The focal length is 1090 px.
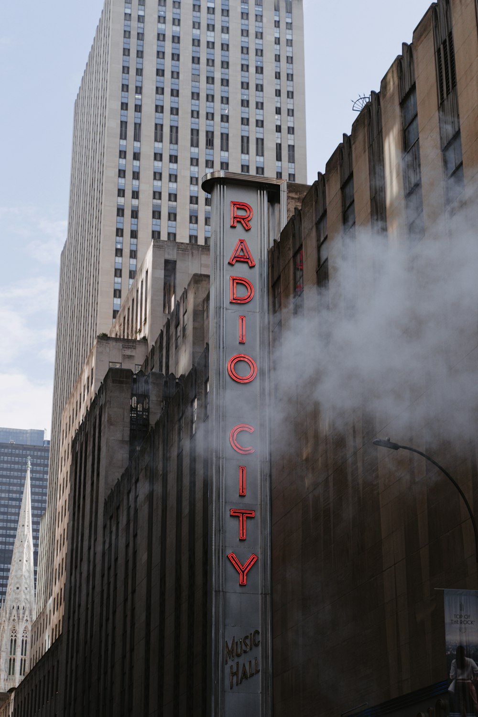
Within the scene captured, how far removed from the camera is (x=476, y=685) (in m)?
22.1

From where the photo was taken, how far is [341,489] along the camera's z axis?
1430 inches

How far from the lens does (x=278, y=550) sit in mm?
42344

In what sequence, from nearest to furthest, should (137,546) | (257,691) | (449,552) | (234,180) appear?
(449,552)
(257,691)
(234,180)
(137,546)

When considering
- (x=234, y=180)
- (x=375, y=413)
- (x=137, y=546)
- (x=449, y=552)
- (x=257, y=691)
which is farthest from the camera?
(x=137, y=546)

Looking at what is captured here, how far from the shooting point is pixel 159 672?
186 feet

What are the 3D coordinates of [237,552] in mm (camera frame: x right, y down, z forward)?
(-67, 7784, 43688)

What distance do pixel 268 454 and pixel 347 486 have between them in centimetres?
919

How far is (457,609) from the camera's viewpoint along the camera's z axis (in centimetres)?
2191

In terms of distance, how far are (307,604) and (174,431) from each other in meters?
22.8

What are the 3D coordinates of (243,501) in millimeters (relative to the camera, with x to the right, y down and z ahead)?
(165, 5801, 44188)

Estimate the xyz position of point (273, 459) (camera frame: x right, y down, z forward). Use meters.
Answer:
(1.40, 4.07, 44.12)

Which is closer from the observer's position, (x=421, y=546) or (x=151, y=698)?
(x=421, y=546)

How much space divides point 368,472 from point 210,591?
13705 millimetres

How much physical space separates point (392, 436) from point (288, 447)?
9.99 metres

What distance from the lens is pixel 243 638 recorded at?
4266 centimetres

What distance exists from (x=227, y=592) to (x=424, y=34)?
22.5 meters

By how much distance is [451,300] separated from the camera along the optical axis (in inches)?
1218

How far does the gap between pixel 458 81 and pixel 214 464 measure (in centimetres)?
1974

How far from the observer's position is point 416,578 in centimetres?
3031

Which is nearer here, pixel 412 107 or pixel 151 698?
pixel 412 107

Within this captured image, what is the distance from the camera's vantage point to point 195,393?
184 ft

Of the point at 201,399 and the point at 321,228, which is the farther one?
the point at 201,399
